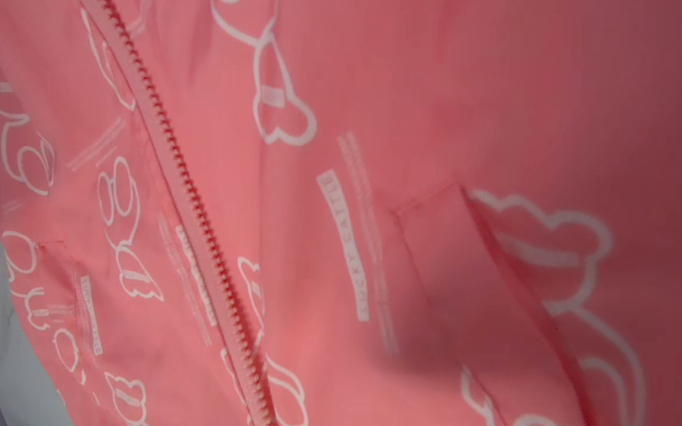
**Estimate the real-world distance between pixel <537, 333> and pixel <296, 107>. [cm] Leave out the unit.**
8.2

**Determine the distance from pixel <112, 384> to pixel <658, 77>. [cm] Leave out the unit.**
27.2

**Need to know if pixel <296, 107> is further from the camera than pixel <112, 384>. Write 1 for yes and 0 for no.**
0

